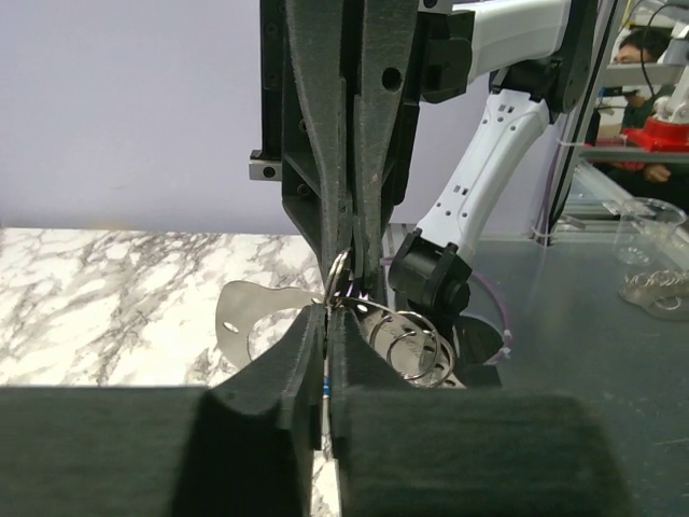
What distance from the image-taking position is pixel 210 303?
2.024ft

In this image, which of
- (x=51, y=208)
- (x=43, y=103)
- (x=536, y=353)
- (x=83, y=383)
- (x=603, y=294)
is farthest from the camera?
(x=51, y=208)

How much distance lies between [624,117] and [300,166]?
1.50m

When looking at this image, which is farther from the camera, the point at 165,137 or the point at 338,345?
the point at 165,137

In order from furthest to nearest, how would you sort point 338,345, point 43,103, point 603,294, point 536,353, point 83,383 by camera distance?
point 43,103 > point 603,294 > point 536,353 > point 83,383 > point 338,345

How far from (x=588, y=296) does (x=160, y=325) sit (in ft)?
2.07

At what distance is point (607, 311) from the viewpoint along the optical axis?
61.6 centimetres

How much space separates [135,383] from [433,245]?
1.251ft

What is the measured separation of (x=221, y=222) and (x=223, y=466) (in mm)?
805

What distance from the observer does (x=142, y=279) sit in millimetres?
663

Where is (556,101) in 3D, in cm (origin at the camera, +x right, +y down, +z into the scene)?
(22.4, -17.4, 45.0)

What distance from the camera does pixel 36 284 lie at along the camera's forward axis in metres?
0.64

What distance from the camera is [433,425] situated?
3.1 centimetres

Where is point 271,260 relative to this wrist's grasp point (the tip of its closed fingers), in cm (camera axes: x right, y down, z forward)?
(-12.2, -2.5, 56.5)

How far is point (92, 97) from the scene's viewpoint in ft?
2.25

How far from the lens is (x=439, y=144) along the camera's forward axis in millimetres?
731

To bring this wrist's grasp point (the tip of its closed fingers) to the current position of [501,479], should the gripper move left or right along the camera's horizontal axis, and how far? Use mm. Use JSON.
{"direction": "right", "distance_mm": 17}

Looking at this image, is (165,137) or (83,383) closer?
(83,383)

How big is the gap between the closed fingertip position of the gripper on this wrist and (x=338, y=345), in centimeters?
4.6

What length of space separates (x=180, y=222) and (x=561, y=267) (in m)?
0.70

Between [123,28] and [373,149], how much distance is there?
0.67 m

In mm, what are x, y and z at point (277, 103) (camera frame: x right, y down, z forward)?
(-33, -75, 197)

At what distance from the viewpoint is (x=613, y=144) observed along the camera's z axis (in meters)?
1.21

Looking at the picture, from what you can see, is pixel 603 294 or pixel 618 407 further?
pixel 603 294

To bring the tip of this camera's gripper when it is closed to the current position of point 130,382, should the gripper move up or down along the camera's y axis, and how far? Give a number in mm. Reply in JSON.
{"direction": "down", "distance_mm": 121}

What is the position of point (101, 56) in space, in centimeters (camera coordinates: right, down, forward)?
(-38.5, -32.4, 65.2)

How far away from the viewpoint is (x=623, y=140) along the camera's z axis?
1.24m
